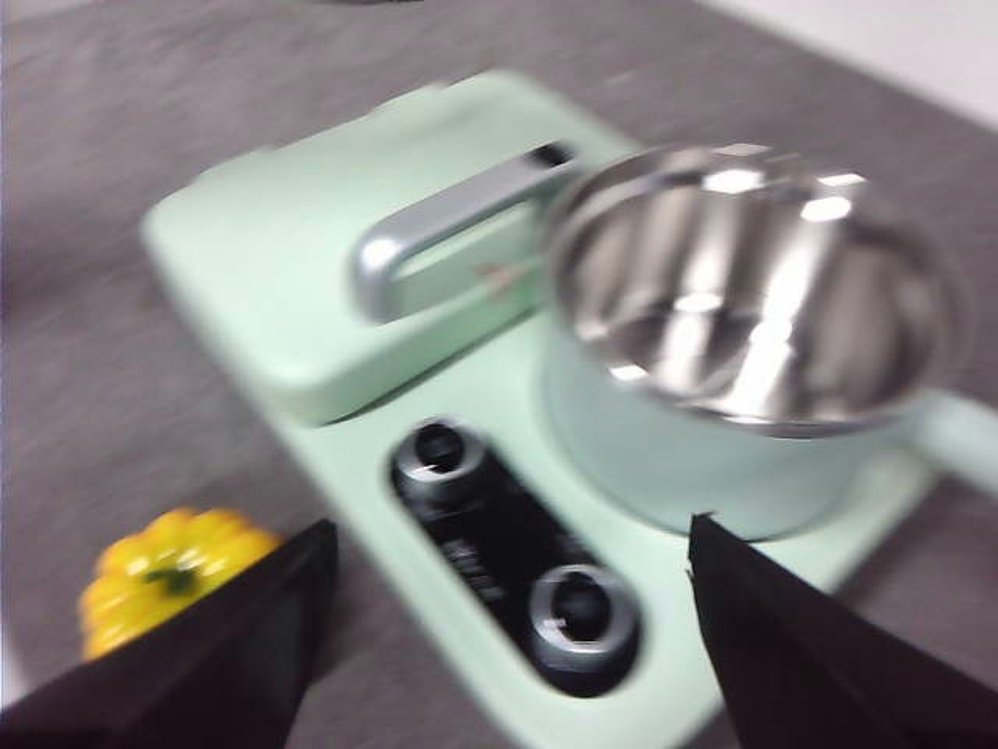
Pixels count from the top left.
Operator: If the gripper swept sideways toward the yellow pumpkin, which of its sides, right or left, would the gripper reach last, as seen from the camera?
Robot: left
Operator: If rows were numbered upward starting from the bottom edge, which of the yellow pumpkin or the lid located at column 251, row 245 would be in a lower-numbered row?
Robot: the yellow pumpkin
